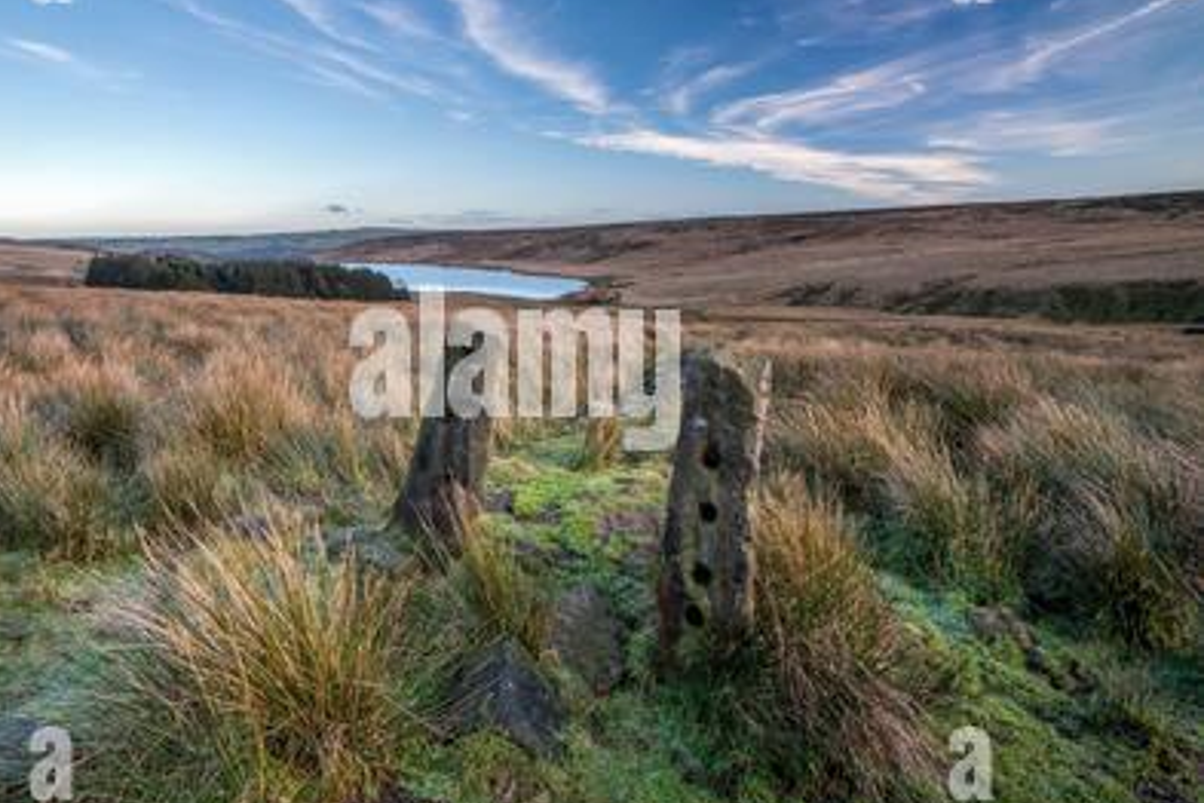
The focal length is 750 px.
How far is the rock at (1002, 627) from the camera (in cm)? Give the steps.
Endpoints: (967, 617), (1037, 636)
Physical size ≈ 30.1 cm
Size in the image = √((1037 - 967)² + (636 - 617)²) = 73 px
Distance = focal length × physical size / size in the image = 750 × 30.1 / 73 = 309.2 cm
